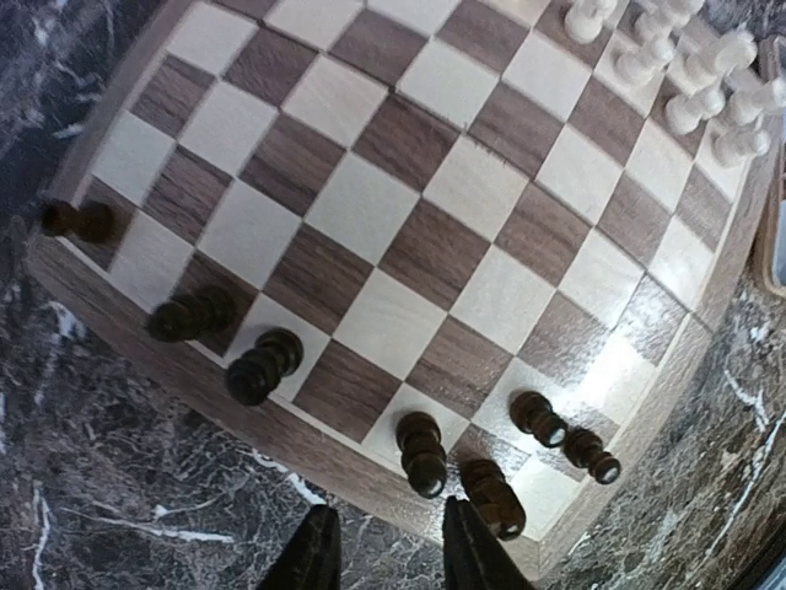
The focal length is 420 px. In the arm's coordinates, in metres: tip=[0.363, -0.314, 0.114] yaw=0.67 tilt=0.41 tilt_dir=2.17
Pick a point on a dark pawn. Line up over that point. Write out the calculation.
Dark pawn: at (424, 464)
Spot straight below the gripper: (386, 438)
Offset right in the image ≈ 0.011 m
Offset up in the image ≈ 0.004 m
Image right, in the arm's axes = (cos(yaw), sin(yaw)) = (cos(0.67), sin(0.67)) = (0.784, 0.621)
Image up, in the arm's axes = (-sin(yaw), cos(yaw)) = (-0.621, 0.784)
Move = offset right × image right + offset up × image up = 0.011 × (0.784, 0.621) + 0.004 × (-0.621, 0.784) = (0.006, 0.010) m
Target = tip + move = (0.363, -0.314) + (0.006, 0.010) = (0.369, -0.304) m
Distance to move = √(0.006² + 0.010²) = 0.012 m
Lined up before moving (within 0.02 m)? 0.012 < 0.02, so yes
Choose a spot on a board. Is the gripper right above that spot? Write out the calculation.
Board: at (432, 189)
Spot straight below the gripper: (386, 438)
Offset right in the image ≈ 0.019 m
Offset up in the image ≈ 0.091 m
Image right, in the arm's axes = (cos(yaw), sin(yaw)) = (cos(0.67), sin(0.67)) = (0.784, 0.621)
Image up, in the arm's axes = (-sin(yaw), cos(yaw)) = (-0.621, 0.784)
Move = offset right × image right + offset up × image up = 0.019 × (0.784, 0.621) + 0.091 × (-0.621, 0.784) = (-0.042, 0.083) m
Target = tip + move = (0.363, -0.314) + (-0.042, 0.083) = (0.321, -0.231) m
Distance to move = √((-0.042)² + 0.083²) = 0.093 m
Lined up (within 0.02 m)? 0.093 ≥ 0.02, so no
